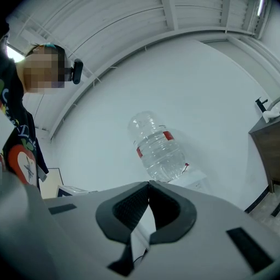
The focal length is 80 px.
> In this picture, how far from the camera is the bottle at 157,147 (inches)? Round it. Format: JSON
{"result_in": 17}
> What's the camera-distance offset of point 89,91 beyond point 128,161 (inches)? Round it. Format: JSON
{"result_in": 24}
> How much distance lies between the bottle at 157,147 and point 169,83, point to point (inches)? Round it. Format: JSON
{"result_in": 31}
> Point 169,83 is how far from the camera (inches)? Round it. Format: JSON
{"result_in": 31}
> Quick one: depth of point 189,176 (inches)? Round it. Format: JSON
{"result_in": 14}
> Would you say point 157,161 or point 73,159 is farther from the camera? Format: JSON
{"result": "point 73,159"}
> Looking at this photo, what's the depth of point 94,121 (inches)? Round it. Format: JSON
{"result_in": 45}
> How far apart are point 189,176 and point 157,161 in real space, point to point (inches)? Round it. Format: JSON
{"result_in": 7}
